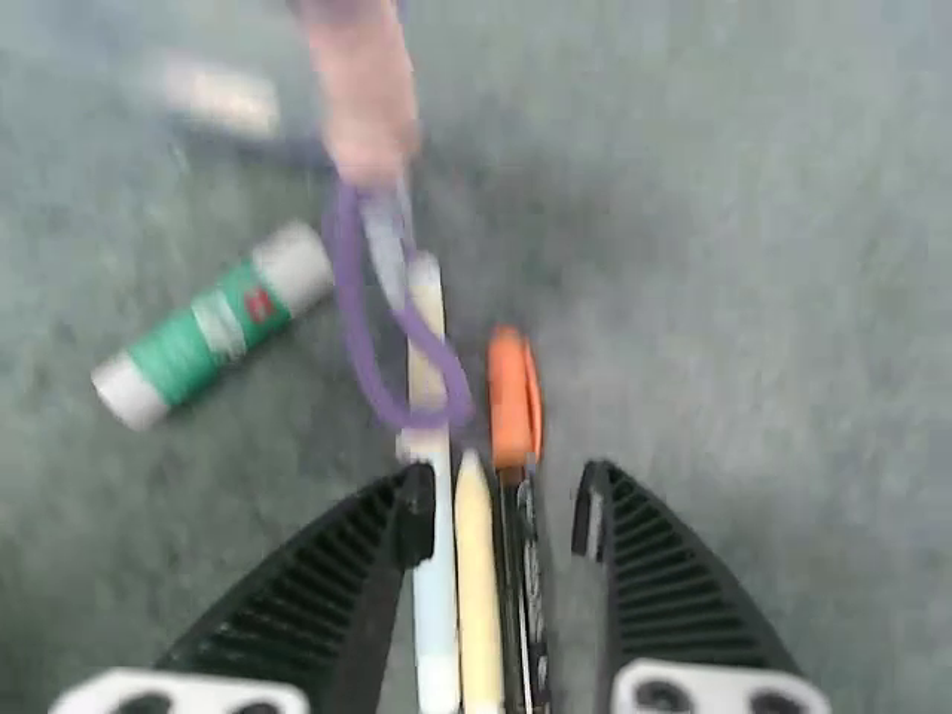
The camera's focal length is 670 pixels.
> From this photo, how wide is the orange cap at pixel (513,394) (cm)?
1.7
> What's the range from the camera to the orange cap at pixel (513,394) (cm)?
21.2
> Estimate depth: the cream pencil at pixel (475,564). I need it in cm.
19.3
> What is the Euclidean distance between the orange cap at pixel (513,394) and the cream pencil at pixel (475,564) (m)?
0.053
